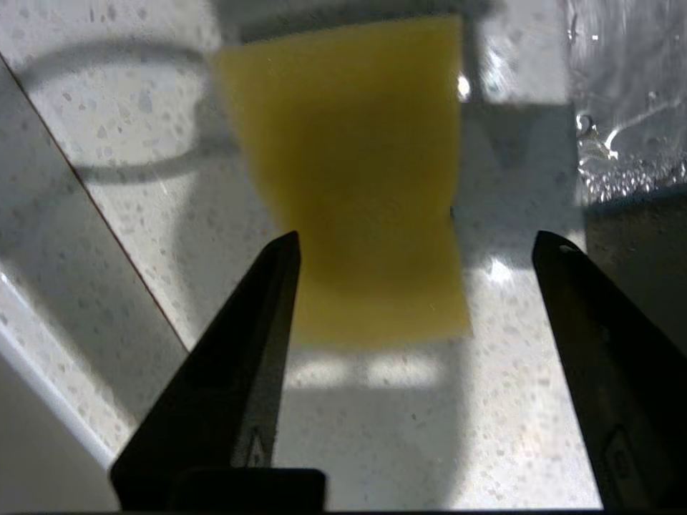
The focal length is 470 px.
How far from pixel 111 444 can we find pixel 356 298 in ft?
0.316

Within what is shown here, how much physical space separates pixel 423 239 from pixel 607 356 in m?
0.073

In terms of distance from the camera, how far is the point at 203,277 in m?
0.178

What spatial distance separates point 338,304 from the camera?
6.03 inches

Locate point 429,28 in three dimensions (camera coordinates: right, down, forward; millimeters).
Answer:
(22, -58, 116)

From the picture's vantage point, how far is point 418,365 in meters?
0.186

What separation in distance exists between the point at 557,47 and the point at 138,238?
5.89 inches

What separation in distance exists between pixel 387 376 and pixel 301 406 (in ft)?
0.139

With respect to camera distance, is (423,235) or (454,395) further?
(454,395)

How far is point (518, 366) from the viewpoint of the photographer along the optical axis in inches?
7.08

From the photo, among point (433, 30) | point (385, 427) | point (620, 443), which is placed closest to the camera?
point (620, 443)

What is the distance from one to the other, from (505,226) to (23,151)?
149mm

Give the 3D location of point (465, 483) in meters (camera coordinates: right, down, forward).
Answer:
(0.060, 0.110, 0.219)

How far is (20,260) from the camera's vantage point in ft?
0.441

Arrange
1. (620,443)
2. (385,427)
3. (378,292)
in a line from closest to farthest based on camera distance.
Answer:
(620,443) < (378,292) < (385,427)

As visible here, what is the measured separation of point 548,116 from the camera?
134 mm

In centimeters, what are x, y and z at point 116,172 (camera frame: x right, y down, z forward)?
(-7.5, -2.8, 16.1)

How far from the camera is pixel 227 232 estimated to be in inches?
6.57

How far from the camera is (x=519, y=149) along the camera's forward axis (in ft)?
0.457

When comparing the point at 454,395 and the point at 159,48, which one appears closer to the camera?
the point at 159,48

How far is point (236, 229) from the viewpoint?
6.53 inches

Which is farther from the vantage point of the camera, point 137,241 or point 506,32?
point 137,241

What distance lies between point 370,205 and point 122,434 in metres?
0.113
